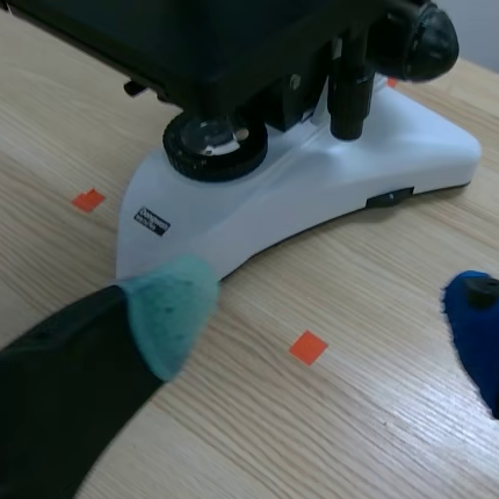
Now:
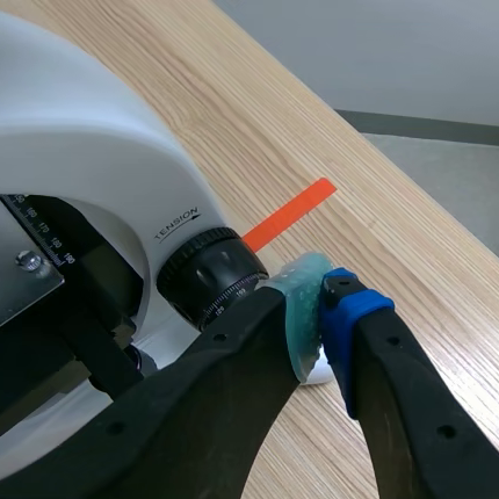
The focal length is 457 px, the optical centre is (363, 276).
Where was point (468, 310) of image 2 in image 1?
out of view
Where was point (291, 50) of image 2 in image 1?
hidden
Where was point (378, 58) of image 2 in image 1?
hidden
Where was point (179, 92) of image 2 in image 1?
hidden
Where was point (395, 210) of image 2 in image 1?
[463, 79]
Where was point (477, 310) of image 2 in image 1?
out of view
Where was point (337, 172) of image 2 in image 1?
hidden
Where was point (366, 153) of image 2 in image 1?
hidden
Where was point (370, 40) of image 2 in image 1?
hidden
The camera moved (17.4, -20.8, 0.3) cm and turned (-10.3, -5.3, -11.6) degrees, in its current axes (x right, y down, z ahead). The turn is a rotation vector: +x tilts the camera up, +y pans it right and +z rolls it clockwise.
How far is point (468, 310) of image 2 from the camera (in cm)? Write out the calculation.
In image 1: out of view, so can't triangulate
Estimated depth ≈ 40.9 cm
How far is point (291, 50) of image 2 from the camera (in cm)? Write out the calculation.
In image 1: hidden, so can't triangulate
Estimated depth ≈ 109.7 cm
